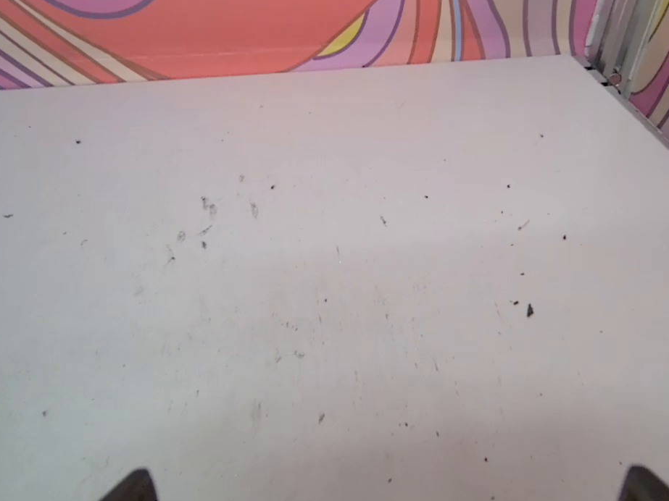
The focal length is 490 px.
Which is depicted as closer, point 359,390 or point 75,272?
point 359,390

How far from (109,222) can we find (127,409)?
0.374 ft

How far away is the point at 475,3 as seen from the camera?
41.0 centimetres

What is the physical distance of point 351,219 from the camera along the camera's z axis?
0.276 m

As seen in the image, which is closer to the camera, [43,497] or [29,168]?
[43,497]

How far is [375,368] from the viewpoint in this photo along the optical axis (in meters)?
0.211

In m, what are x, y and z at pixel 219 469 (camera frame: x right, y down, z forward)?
(-0.041, 0.074, 0.188)

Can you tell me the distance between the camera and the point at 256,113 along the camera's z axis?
35.7 cm

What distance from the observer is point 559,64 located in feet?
1.293

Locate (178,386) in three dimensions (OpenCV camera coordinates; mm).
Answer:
(-62, 51, 211)

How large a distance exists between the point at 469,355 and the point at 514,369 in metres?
0.020

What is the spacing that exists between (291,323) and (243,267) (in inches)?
1.70

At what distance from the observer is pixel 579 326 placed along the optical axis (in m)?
0.218

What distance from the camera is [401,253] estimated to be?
255mm

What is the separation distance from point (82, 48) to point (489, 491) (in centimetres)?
42.8

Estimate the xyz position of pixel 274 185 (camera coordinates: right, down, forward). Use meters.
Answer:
(-0.035, -0.038, 0.299)

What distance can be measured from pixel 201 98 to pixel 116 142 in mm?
71

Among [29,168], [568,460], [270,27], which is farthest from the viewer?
[270,27]

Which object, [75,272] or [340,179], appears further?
[340,179]

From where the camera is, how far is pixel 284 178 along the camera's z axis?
0.303m

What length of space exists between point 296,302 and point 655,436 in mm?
159

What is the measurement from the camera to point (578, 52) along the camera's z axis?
44.7 cm

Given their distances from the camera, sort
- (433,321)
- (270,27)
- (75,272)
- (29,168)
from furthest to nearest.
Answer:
(270,27), (29,168), (75,272), (433,321)
